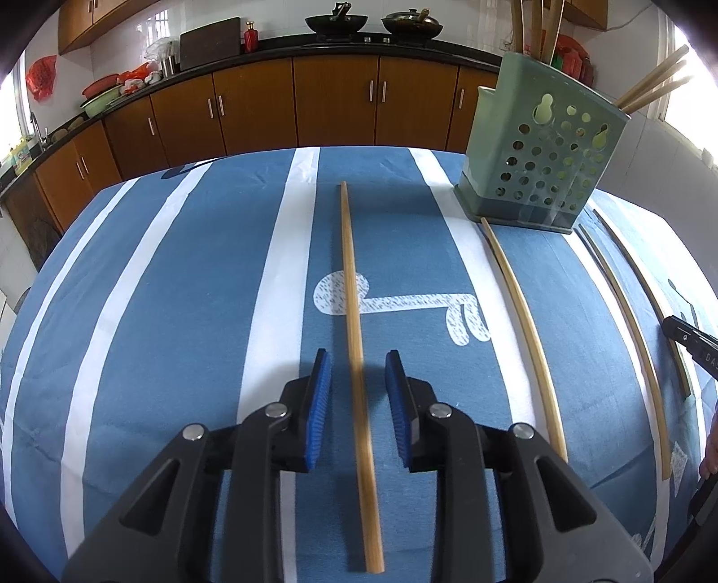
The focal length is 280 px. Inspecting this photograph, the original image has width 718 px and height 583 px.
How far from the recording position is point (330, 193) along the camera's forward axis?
21.8cm

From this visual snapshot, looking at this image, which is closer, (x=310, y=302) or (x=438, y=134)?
(x=310, y=302)

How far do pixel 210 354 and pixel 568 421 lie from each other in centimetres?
19.3

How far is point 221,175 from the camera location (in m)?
0.244

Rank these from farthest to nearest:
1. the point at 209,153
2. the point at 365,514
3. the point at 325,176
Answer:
the point at 209,153
the point at 325,176
the point at 365,514

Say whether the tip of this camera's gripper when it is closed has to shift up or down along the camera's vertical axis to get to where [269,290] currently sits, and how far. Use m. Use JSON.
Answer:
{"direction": "up", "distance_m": 0.036}

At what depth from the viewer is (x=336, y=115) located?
106.1cm

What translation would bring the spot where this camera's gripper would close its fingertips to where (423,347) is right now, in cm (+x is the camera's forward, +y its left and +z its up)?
(0.3, -3.3, 0.8)

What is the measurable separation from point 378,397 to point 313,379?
3.8 cm

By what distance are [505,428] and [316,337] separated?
0.104 meters

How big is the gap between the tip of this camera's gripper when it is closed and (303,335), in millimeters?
31

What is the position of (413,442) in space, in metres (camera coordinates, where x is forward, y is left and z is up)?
(0.068, -0.016, -0.042)

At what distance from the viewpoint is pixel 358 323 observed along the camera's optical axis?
0.457 ft

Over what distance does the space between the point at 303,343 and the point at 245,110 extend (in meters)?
1.296

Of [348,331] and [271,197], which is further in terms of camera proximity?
[271,197]

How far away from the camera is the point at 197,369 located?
11.9 centimetres

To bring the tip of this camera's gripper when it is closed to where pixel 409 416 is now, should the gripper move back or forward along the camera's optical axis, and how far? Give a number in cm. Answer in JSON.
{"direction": "back", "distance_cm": 5.6}

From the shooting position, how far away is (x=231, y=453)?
0.065 meters

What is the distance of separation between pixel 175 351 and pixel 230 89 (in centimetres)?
128.9

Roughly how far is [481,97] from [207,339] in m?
0.245

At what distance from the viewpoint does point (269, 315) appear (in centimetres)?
14.2

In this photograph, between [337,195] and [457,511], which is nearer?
[457,511]

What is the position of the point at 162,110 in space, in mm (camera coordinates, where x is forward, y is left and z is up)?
(858, 953, 885)

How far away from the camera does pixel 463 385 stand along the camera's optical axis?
0.121 meters

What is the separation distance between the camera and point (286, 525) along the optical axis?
3.08 inches

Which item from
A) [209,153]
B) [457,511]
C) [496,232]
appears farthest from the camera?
[209,153]

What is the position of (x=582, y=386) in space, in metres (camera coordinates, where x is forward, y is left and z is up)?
(0.115, -0.132, -0.055)
